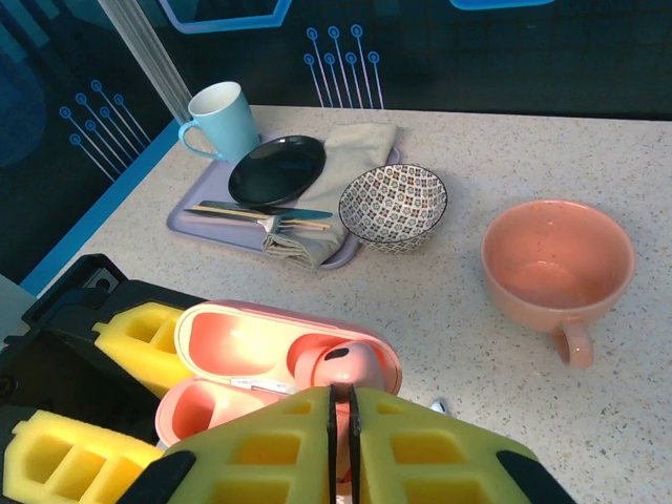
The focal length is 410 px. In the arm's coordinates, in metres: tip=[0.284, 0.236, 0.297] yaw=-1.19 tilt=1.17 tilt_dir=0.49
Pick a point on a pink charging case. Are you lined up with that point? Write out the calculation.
Pink charging case: at (250, 354)
Going straight down, the gripper lands at: (343, 408)
Gap right in the picture ≈ -0.025 m
Gap up in the picture ≈ 0.015 m
Picture right, in the arm's axes = (cos(yaw), sin(yaw)) = (cos(-1.19), sin(-1.19)) = (0.372, -0.928)
Picture up, in the arm's axes = (-sin(yaw), cos(yaw)) = (0.928, 0.372)
Move = gap right × picture right + gap up × picture up = -0.025 × (0.372, -0.928) + 0.015 × (0.928, 0.372) = (0.005, 0.029) m
Goal = tip + move = (0.284, 0.236) + (0.005, 0.029) = (0.289, 0.265) m
Distance to move = √(0.005² + 0.029²) = 0.029 m
Lined up (within 0.02 m)? 0.029 ≥ 0.02, so no
